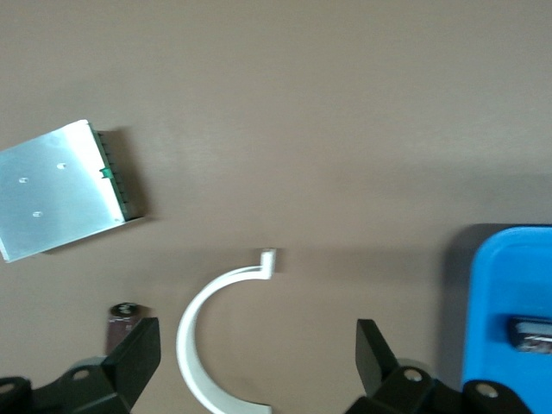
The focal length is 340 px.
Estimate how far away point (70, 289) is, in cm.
35.8
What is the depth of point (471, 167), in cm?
30.0
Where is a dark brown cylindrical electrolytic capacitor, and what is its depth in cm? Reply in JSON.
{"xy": [127, 314], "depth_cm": 33.3}
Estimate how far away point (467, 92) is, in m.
0.292
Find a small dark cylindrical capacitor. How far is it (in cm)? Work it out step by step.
Position in the image: (530, 334)
Endpoints: (529, 351), (531, 317)
Apparent span = sqrt((531 - 529)^2 + (351 - 317)^2) = 34 px
Actual span: about 3.0 cm
Distance = focal length * actual span / apparent span = 340 * 3.0 / 34 = 30.0 cm
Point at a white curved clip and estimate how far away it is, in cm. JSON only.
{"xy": [210, 394], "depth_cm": 33.8}
